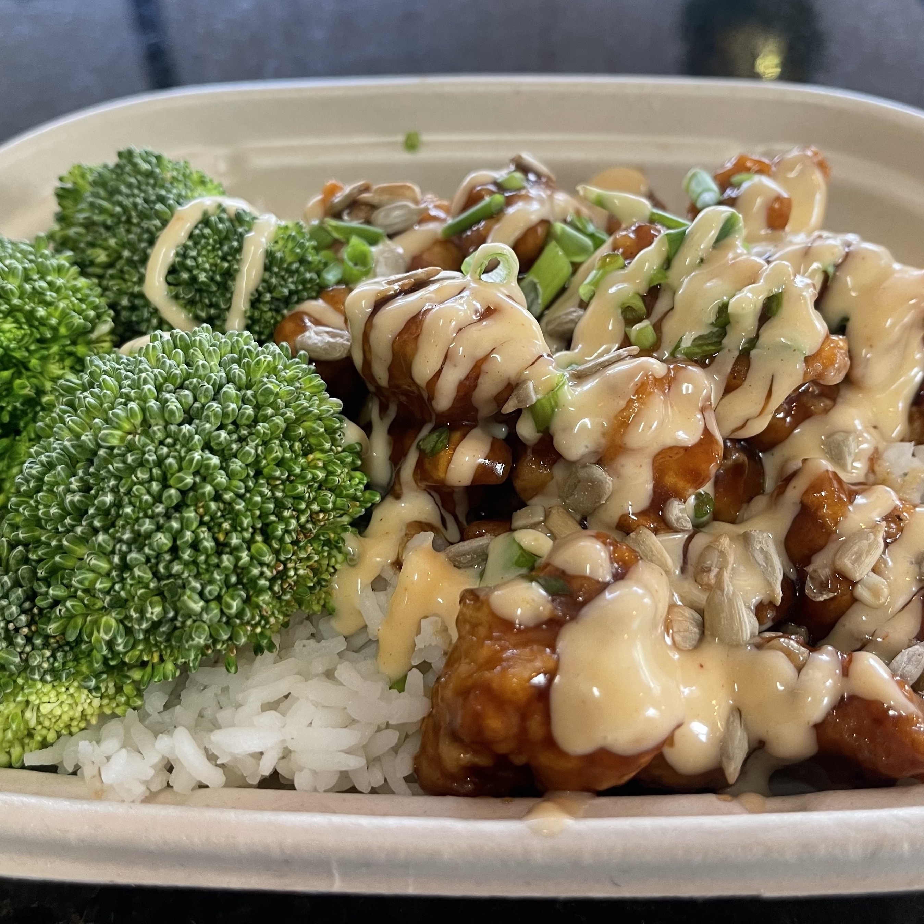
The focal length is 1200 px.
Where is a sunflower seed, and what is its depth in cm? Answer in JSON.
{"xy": [733, 747], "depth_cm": 16.9}
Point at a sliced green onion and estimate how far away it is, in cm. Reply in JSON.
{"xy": [547, 277], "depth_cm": 21.2}
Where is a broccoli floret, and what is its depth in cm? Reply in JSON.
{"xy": [197, 268], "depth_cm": 21.2}
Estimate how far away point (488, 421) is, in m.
0.190
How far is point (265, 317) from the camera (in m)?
0.211
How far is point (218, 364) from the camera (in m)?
0.181
